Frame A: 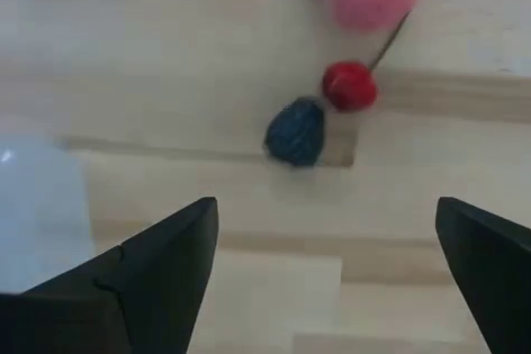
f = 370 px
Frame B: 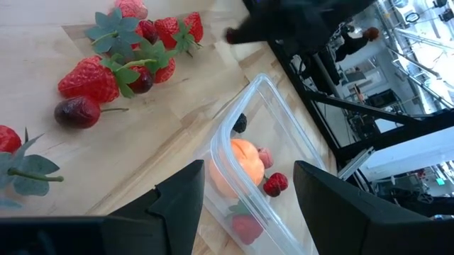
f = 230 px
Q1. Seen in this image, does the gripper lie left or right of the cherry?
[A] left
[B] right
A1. B

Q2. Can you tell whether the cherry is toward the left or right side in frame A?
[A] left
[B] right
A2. B

